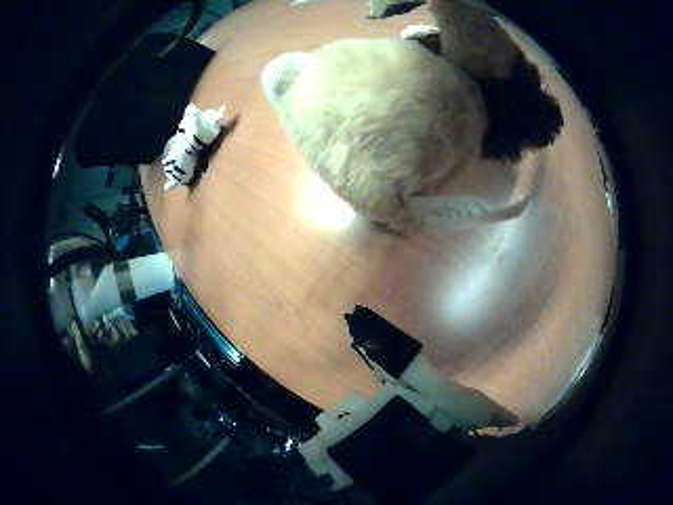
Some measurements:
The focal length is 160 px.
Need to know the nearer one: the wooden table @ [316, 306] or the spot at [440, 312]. spot at [440, 312]
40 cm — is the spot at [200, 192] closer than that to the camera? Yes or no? yes
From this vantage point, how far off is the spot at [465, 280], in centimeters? 9.2
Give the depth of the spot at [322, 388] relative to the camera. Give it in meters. 0.152
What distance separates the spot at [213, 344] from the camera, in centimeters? 28.6
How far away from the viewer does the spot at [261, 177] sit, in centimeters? 12.8
